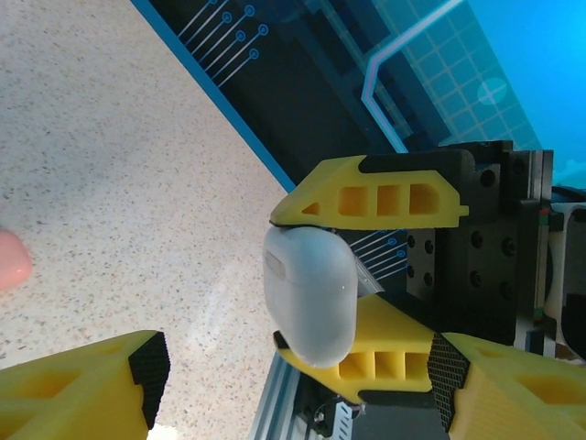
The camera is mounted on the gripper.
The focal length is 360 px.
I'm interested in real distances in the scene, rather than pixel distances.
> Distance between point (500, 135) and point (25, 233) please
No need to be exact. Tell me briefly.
Going straight from point (500, 135) to point (25, 233) covers 681 millimetres.
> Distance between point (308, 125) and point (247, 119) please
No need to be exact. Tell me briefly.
Going straight from point (308, 125) to point (247, 119) covers 120 millimetres.
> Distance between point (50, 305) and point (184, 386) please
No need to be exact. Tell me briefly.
Going straight from point (50, 305) to point (184, 386) covers 140 millimetres.
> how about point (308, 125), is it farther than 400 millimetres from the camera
yes
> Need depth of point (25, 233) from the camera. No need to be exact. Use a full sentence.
From the viewpoint of this photo, point (25, 233) is 291 millimetres away.
